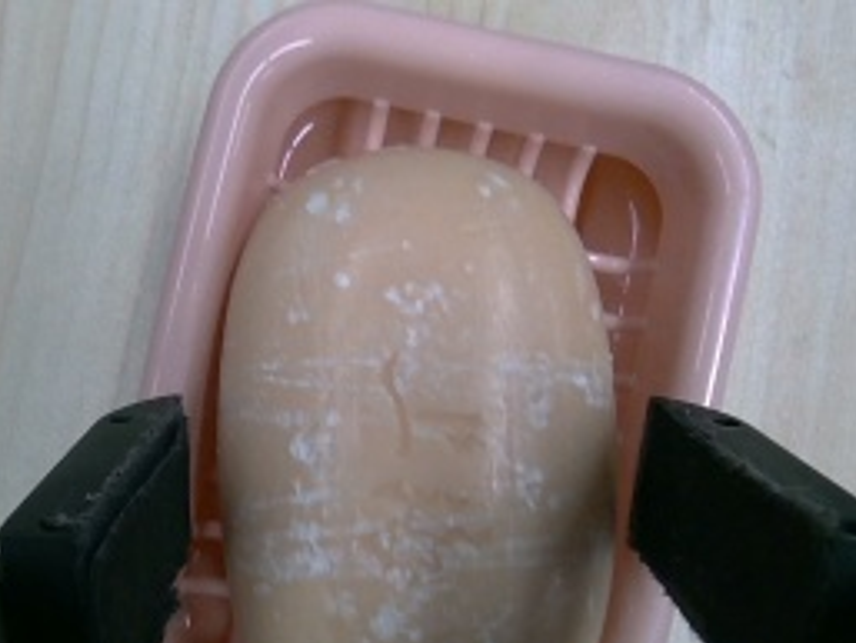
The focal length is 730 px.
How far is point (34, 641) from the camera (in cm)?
6.8
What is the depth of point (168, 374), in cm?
10.7
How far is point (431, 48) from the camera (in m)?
0.11
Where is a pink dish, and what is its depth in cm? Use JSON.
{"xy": [351, 78], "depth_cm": 11.5}
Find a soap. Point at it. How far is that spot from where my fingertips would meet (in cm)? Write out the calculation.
Where the fingertips would meet: at (411, 448), depth ≈ 11.4 cm
Soap: at (414, 374), depth ≈ 7.9 cm
Forward = object depth - fingertip depth = 7.9 - 11.4 = -3.5 cm
Right of the fingertips ≈ -0.3 cm
Down from the fingertips ≈ -1.0 cm
Straight-line distance = √(forward² + right² + down²) = √((-3.5)² + (-0.3)² + (-1.0)²) = 3.7 cm
